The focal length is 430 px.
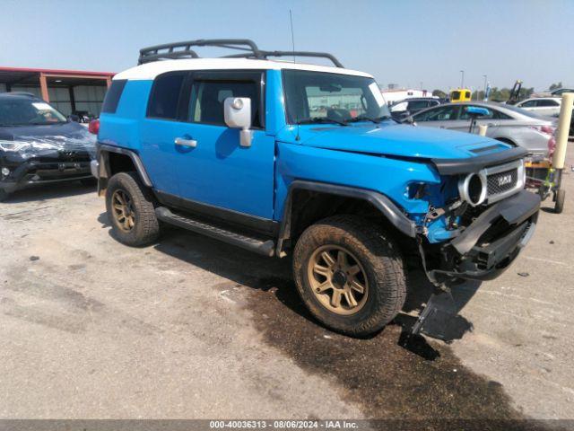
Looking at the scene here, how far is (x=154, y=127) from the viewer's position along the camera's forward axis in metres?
4.57

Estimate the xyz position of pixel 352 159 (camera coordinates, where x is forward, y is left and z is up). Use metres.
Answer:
(3.05, -0.46, 0.39)

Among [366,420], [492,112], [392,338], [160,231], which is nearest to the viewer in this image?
[366,420]

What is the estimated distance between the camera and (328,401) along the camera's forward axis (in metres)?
2.66

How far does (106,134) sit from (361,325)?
3.95 m

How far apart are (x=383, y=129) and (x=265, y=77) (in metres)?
1.08

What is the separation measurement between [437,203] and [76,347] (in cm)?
282

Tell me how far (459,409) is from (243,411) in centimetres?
129

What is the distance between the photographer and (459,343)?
3.29 m

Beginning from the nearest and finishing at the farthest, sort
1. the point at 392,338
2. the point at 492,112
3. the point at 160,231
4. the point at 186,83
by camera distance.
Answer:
the point at 392,338
the point at 186,83
the point at 160,231
the point at 492,112

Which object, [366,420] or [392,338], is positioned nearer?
[366,420]

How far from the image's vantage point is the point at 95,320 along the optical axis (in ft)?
11.9

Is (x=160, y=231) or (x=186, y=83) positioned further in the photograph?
(x=160, y=231)

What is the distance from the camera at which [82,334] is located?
341cm

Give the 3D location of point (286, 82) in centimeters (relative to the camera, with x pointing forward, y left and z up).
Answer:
(364, 0, 112)

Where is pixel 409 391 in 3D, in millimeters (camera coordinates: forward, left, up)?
(2750, -777, -1112)

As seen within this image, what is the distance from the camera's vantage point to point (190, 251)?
521cm

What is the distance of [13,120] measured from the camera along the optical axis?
322 inches

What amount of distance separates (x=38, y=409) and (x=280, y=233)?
6.68ft

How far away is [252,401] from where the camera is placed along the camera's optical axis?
105 inches

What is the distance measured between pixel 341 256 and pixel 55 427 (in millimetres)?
2119

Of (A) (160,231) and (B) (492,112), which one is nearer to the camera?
(A) (160,231)

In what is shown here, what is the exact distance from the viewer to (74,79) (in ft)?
78.2
